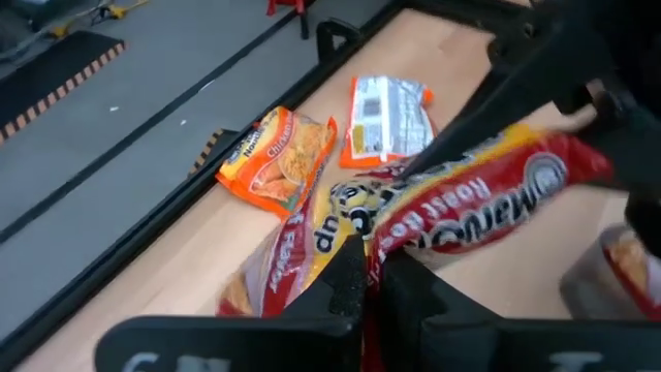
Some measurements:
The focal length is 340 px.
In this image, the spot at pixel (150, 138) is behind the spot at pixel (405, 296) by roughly 156.7 centimetres.
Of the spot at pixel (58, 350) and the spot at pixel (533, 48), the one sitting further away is the spot at pixel (58, 350).
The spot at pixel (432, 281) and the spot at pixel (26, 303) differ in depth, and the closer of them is the spot at pixel (432, 281).
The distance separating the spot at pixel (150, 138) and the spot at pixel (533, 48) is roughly 181.1 centimetres.
